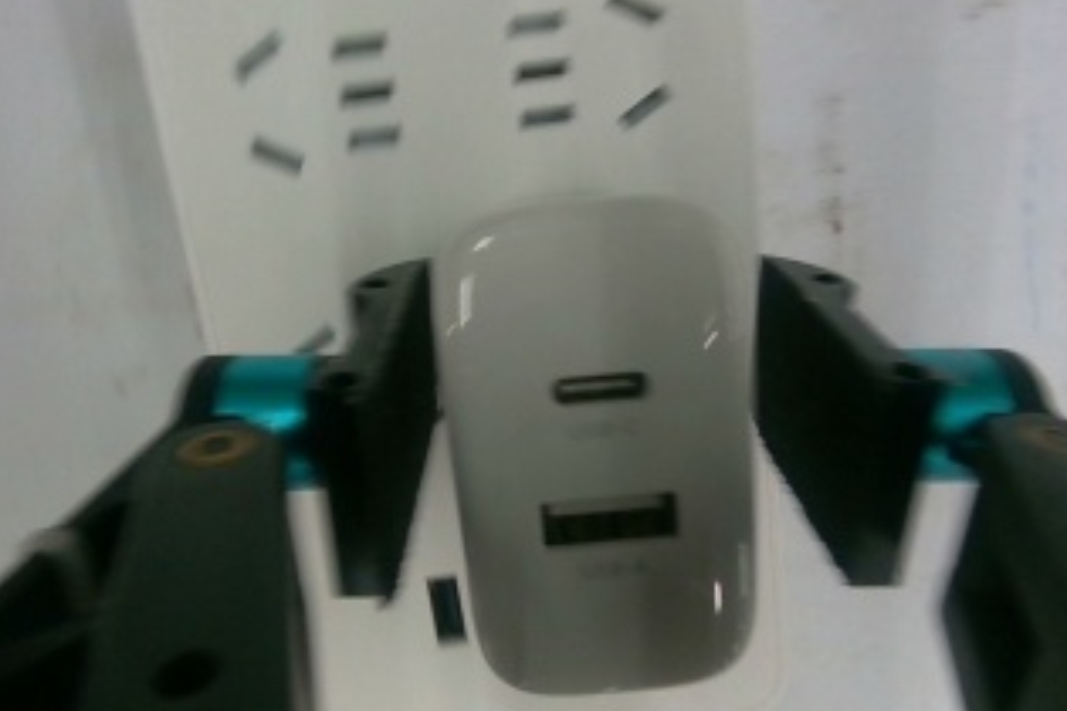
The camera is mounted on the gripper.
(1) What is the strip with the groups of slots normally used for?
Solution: Supplying power to plugged-in devices
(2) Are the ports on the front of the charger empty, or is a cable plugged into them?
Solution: Empty
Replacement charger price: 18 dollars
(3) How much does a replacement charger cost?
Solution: 18 dollars
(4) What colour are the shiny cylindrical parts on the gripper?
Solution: Teal
(5) How long would the small white charger block seen at (x=597, y=445) be if I held it up to a ruler? Tell me briefly.
Solution: Roughly 0.060 metres.
(6) How broad is the small white charger block seen at (x=597, y=445)? Tell me briefly.
Solution: That'd be about 0.034 metres.
